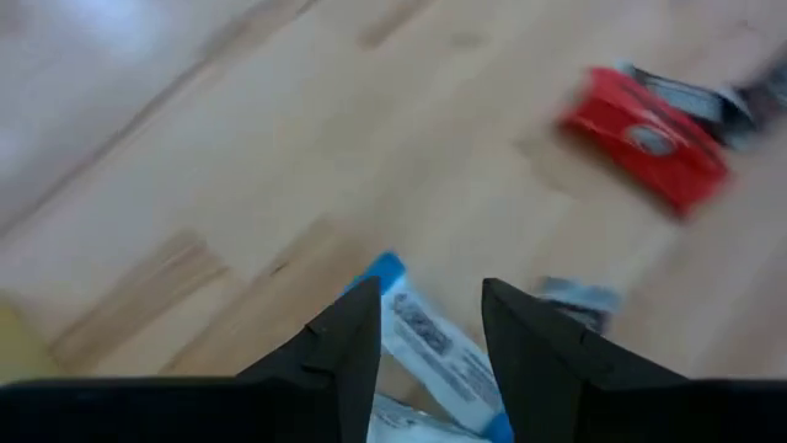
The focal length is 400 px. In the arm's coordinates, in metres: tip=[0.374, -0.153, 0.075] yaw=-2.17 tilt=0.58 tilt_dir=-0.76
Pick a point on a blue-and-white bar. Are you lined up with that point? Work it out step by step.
Blue-and-white bar: pixel (433, 351)
Going straight down, the gripper lands at: (406, 303)
Offset right in the picture ≈ 0.011 m
Offset up in the picture ≈ -0.020 m
Picture right, in the arm's axes = (cos(yaw), sin(yaw)) = (cos(-2.17), sin(-2.17)) = (-0.564, -0.826)
Picture up, in the arm's axes = (-sin(yaw), cos(yaw)) = (0.826, -0.564)
Move = offset right × picture right + offset up × picture up = 0.011 × (-0.564, -0.826) + (-0.020) × (0.826, -0.564) = (-0.023, 0.002) m
New position = tip + move = (0.374, -0.153) + (-0.023, 0.002) = (0.351, -0.151) m
Distance to move = √((-0.023)² + 0.002²) = 0.023 m
Lined up (within 0.02 m)? 0.023 ≥ 0.02, so no
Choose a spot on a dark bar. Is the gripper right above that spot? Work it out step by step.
Dark bar: pixel (578, 297)
Going straight down, the gripper lands at: (406, 303)
Offset right in the picture ≈ 0.078 m
Offset up in the picture ≈ 0.003 m
Picture right, in the arm's axes = (cos(yaw), sin(yaw)) = (cos(-2.17), sin(-2.17)) = (-0.564, -0.826)
Picture up, in the arm's axes = (-sin(yaw), cos(yaw)) = (0.826, -0.564)
Move = offset right × picture right + offset up × picture up = 0.078 × (-0.564, -0.826) + 0.003 × (0.826, -0.564) = (-0.042, -0.066) m
New position = tip + move = (0.374, -0.153) + (-0.042, -0.066) = (0.332, -0.219) m
Distance to move = √((-0.042)² + (-0.066)²) = 0.078 m
Lined up (within 0.02 m)? 0.078 ≥ 0.02, so no
